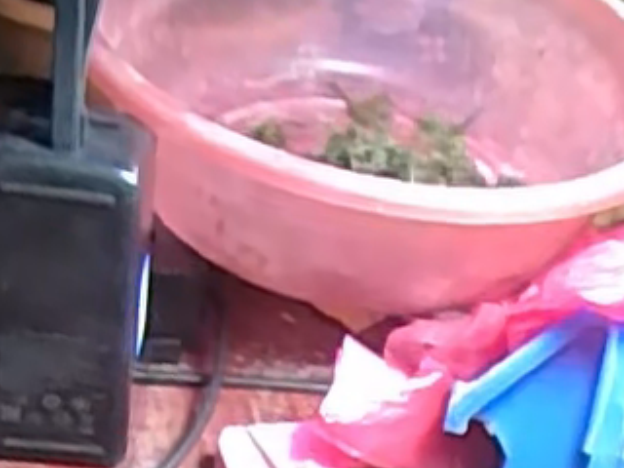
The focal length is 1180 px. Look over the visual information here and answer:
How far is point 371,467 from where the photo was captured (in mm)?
452

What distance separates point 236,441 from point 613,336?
0.15m

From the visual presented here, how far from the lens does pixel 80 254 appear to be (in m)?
0.41

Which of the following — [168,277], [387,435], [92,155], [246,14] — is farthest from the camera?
[246,14]

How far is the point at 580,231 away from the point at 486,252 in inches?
1.43

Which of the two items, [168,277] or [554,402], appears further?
[168,277]

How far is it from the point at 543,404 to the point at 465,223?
70 mm

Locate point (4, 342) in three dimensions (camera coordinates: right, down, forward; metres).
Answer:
(-0.107, 0.038, 0.418)

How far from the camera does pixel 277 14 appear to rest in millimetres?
614

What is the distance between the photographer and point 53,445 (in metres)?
0.45

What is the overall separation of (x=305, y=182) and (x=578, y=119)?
21.4 centimetres

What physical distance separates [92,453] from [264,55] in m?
0.26

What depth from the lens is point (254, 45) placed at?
24.62 inches

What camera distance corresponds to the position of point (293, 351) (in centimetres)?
55.0

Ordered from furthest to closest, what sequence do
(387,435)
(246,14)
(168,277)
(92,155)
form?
(246,14) → (168,277) → (387,435) → (92,155)

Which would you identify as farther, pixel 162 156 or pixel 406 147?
pixel 406 147

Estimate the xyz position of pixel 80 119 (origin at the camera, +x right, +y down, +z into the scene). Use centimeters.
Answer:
(-7.4, -3.7, 38.9)

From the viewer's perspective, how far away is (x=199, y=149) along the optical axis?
1.362 ft

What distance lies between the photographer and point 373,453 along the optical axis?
440mm

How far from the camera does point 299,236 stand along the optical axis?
1.434 feet

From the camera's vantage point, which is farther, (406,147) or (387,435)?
(406,147)

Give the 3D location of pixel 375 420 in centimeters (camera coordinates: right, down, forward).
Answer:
(2.4, 7.0, 44.2)

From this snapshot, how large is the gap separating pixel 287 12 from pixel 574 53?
0.15 metres
